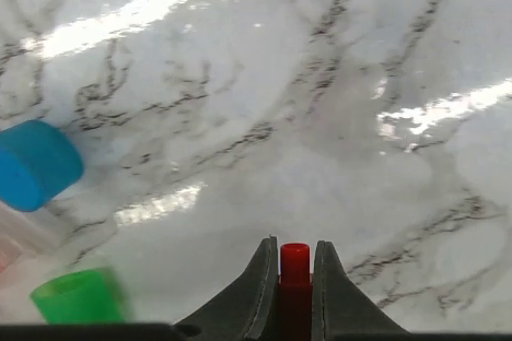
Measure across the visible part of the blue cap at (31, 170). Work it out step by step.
Physical span ≈ 2.5 cm
Edge pixels: (2, 131), (51, 198)
Span in pixels = √((51 - 2)² + (198 - 131)²) = 83 px
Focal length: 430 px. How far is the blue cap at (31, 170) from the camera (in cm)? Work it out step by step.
Depth = focal length · physical span / span in pixels = 430 · 2.5 / 83 = 13.0 cm
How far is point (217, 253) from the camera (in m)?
0.179
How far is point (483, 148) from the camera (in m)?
0.176
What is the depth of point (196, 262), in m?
0.180
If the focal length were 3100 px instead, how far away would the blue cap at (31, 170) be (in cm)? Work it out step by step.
Depth = focal length · physical span / span in pixels = 3100 · 2.5 / 83 = 93.4 cm
